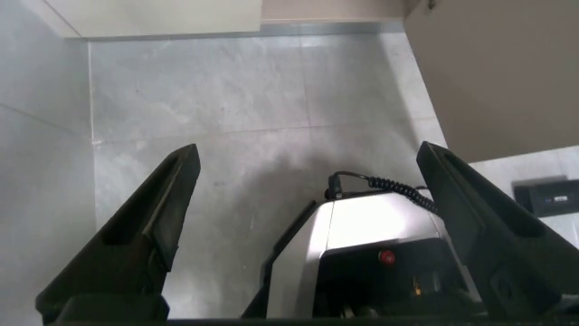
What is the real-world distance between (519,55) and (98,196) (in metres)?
0.949

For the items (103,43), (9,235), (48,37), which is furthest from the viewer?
(103,43)

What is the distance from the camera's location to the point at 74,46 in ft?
2.280

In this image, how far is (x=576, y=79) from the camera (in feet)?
1.461

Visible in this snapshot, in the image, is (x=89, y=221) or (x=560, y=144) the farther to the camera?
(x=89, y=221)

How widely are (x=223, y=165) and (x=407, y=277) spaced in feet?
1.654

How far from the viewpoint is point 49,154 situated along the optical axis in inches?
22.91

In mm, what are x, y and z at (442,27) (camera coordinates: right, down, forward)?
(349, -317, 662)

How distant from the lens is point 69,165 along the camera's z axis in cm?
64.0

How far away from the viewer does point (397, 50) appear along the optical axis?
0.905 m

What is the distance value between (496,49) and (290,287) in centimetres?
58.8

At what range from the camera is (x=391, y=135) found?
865 mm

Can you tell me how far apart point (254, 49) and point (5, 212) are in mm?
655

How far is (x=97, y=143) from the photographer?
74.4 cm

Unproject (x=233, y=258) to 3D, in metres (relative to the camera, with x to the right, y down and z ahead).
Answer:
(-0.141, 0.232, 0.753)

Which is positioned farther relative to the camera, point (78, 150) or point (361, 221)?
point (78, 150)

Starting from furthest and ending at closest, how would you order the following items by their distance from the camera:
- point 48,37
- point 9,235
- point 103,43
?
point 103,43 → point 48,37 → point 9,235

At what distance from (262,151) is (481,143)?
0.520 m

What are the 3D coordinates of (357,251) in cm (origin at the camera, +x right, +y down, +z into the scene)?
(12.9, 15.7, 55.3)

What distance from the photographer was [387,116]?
0.872 meters

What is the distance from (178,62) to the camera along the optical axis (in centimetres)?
79.8

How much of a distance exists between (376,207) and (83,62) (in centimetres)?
78.1

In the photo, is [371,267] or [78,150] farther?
[78,150]
